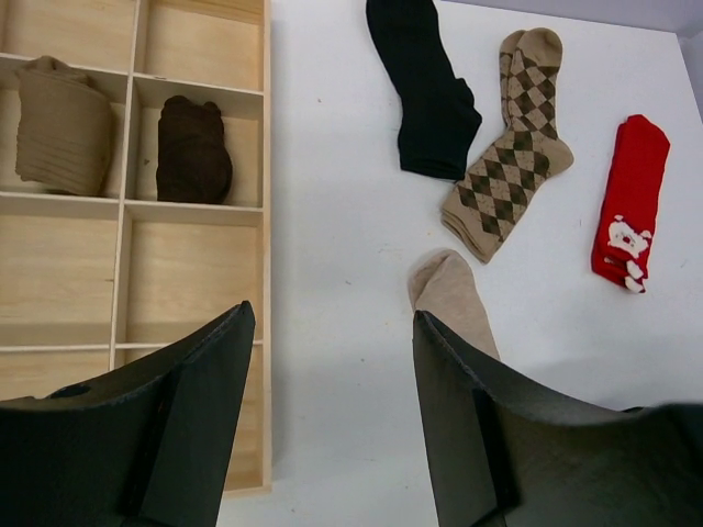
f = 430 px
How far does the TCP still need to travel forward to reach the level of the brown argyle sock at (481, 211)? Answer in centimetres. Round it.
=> 27 cm
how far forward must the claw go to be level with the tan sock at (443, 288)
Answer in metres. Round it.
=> 0.19 m
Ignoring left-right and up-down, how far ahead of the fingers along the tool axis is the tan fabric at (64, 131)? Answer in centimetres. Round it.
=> 19 cm
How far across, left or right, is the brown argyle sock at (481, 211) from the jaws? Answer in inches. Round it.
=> right by 6 in
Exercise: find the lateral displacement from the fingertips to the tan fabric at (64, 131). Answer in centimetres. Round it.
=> left by 21 cm
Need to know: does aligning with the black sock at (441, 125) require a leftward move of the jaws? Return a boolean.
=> false
